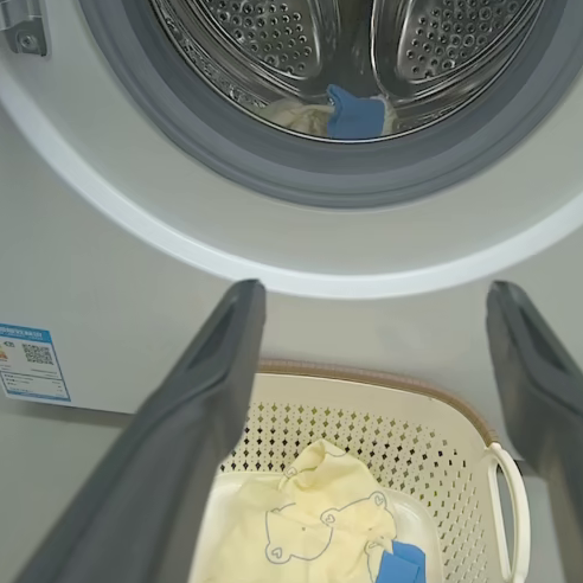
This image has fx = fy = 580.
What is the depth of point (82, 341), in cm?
51.5
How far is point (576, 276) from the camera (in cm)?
44.8
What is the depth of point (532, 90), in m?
0.380
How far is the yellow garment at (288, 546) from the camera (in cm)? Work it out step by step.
Real span ≈ 13.3 cm
Opposite edges: (225, 530), (379, 571)
Apparent span = √((379 − 225)² + (571 − 530)²) = 159 px
Distance = focal length × real span / apparent span = 580 × 13.3 / 159 = 48.5 cm
